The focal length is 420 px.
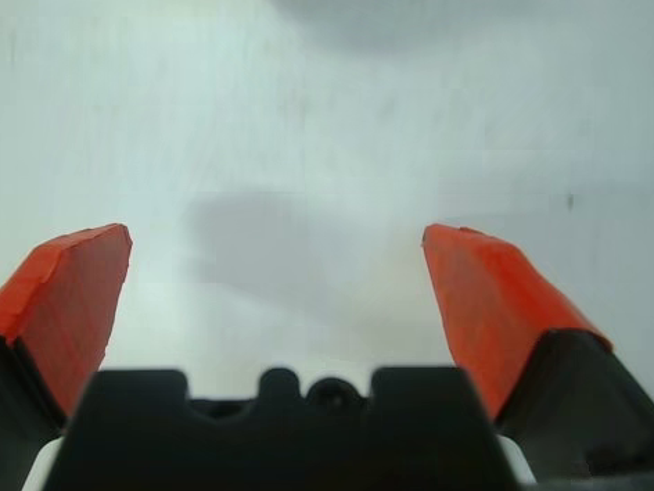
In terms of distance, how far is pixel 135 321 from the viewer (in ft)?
0.444

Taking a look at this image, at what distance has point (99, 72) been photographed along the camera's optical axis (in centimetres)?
13.2

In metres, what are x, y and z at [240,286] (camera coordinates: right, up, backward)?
(-0.028, -0.013, -0.130)

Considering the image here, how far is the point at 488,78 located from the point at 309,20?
0.052 meters

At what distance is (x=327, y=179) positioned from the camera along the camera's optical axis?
0.125 m

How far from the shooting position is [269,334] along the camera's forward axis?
13.0cm

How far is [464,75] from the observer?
0.120m

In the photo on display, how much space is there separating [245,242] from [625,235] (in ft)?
0.338

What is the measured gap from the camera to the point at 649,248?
118 mm

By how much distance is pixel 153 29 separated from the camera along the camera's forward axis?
0.424 ft

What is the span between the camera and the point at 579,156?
118 mm

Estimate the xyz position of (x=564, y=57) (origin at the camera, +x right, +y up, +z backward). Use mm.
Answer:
(60, 47, -117)

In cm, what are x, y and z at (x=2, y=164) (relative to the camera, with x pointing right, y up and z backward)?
(-11.5, 2.9, -13.8)

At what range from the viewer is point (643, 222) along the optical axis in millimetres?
117

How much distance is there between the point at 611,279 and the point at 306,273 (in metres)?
0.082

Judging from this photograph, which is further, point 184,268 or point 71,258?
point 184,268

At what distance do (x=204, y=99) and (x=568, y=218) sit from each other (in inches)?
4.27

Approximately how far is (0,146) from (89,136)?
0.036 m

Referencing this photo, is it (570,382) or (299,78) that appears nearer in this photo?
(570,382)

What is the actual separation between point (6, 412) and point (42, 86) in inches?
4.51
